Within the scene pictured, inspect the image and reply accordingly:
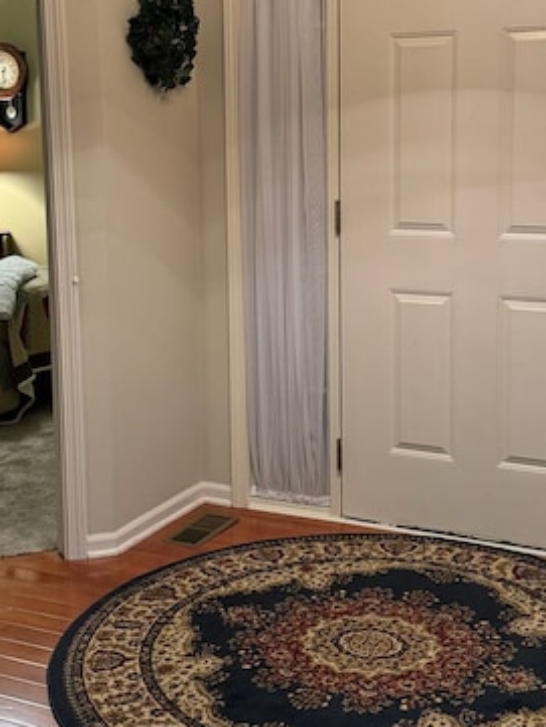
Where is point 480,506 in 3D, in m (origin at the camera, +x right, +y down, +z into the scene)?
(0.68, 0.47, 3.86)

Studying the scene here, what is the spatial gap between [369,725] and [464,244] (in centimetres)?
160

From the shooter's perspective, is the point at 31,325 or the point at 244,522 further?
the point at 31,325

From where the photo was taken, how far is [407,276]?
3826mm

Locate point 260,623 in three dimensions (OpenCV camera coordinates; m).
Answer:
(-0.03, 0.72, 3.29)

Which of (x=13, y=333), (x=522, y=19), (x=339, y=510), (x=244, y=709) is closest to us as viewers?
(x=244, y=709)

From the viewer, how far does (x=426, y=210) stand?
3.75 metres

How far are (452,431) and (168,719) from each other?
4.85 ft

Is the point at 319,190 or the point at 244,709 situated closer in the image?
the point at 244,709

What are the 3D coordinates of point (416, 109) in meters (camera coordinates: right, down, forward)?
(0.46, -0.82, 3.69)

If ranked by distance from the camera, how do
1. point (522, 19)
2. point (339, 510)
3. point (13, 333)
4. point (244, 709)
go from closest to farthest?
point (244, 709)
point (522, 19)
point (339, 510)
point (13, 333)

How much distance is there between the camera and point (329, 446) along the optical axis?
408cm

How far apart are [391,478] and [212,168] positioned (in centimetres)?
125

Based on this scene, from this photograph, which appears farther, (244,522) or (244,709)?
(244,522)

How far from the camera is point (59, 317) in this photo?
3611mm

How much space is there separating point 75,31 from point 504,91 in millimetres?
1339

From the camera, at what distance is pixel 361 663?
120 inches

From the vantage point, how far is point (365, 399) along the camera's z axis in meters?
3.98

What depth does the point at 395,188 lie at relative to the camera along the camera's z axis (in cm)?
378

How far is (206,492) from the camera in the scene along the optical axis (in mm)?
4301

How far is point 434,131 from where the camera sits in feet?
12.1

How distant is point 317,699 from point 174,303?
159 cm

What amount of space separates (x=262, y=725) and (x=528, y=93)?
2.00 metres
